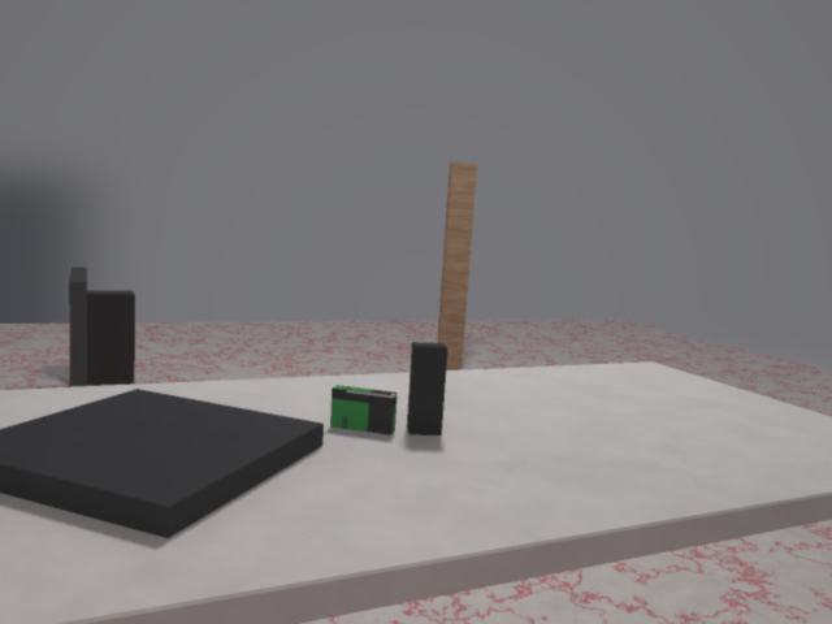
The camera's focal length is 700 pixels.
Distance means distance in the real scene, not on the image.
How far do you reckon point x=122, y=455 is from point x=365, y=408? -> 26.8 cm.
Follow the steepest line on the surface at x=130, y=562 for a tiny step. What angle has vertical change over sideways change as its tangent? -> 0°.
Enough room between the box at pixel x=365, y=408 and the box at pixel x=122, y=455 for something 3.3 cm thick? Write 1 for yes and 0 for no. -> 1
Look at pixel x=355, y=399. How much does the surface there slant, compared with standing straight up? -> 0°.
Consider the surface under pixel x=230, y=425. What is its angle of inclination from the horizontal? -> 0°.
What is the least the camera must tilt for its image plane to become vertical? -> 8°.
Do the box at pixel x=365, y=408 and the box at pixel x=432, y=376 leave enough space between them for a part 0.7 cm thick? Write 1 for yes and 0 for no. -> 1
